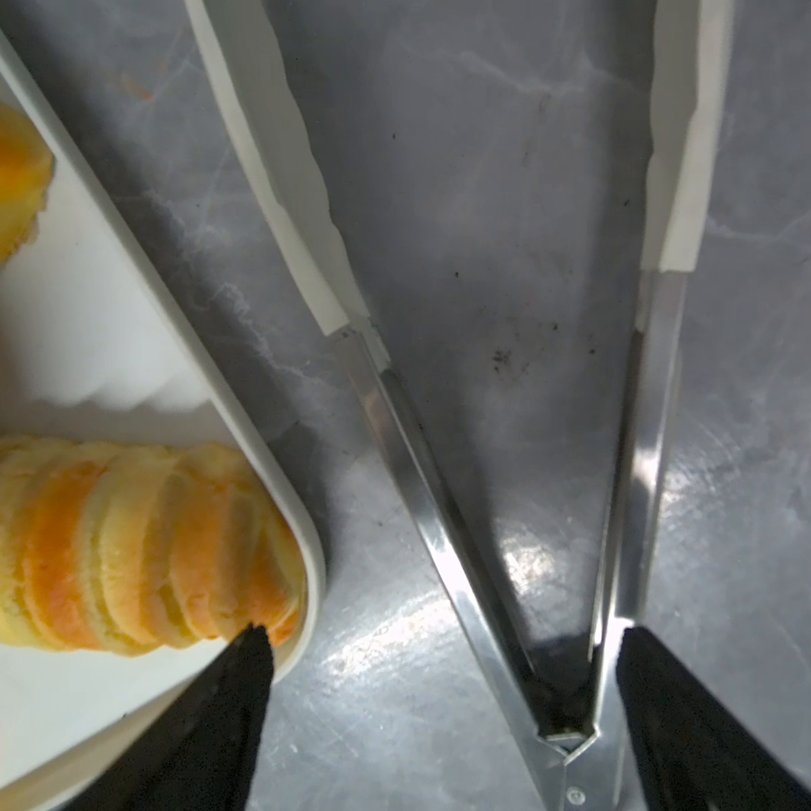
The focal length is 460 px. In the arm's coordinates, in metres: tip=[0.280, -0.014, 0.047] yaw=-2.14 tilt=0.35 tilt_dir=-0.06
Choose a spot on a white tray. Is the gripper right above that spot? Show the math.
White tray: at (80, 356)
Where the gripper would land: (449, 595)
Error right in the image ≈ -0.111 m
Error up in the image ≈ 0.053 m
Image right, in the arm's axes = (cos(yaw), sin(yaw)) = (cos(-2.14), sin(-2.14)) = (-0.539, -0.842)
Image up, in the arm's axes = (-sin(yaw), cos(yaw)) = (0.842, -0.539)
Move = error right × image right + error up × image up = -0.111 × (-0.539, -0.842) + 0.053 × (0.842, -0.539) = (0.104, 0.065) m
Goal = tip + move = (0.280, -0.014) + (0.104, 0.065) = (0.384, 0.051) m
Length of the move = √(0.104² + 0.065²) = 0.123 m
Lined up (within 0.02 m)? 0.123 ≥ 0.02, so no
